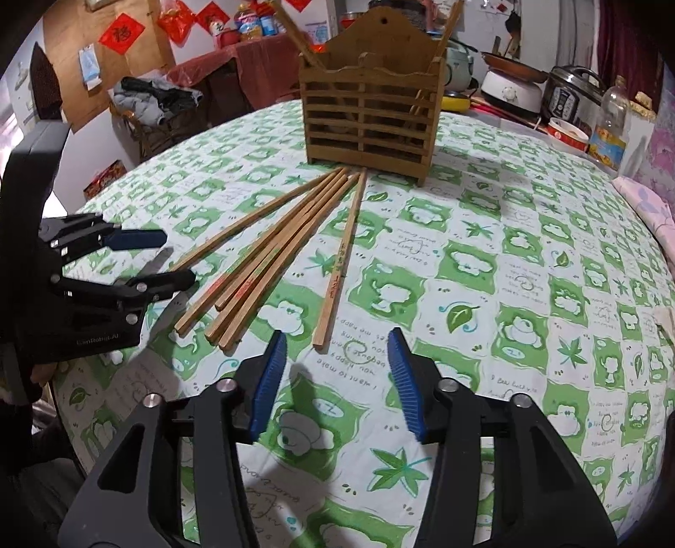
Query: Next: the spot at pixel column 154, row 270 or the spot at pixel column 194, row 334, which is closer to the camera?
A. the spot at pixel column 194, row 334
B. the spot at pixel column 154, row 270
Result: A
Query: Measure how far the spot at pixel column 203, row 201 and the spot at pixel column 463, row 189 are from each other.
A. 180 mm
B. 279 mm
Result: B
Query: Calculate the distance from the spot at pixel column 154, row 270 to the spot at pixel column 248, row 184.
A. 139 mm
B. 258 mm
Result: A
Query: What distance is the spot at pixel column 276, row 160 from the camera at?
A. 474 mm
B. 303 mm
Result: B
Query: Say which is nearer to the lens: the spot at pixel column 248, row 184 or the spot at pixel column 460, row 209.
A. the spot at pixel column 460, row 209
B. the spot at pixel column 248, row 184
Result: A
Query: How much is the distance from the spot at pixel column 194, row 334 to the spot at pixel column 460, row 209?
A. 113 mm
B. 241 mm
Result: B
